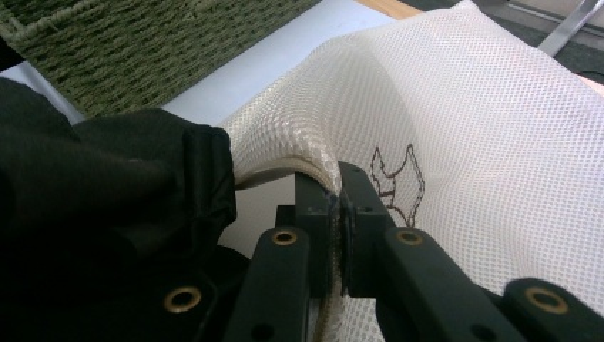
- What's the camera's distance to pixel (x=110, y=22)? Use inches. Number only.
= 10.4
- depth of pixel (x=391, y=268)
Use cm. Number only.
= 6.7
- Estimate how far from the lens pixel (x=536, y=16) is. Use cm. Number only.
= 133.2
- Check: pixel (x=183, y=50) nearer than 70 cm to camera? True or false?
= true
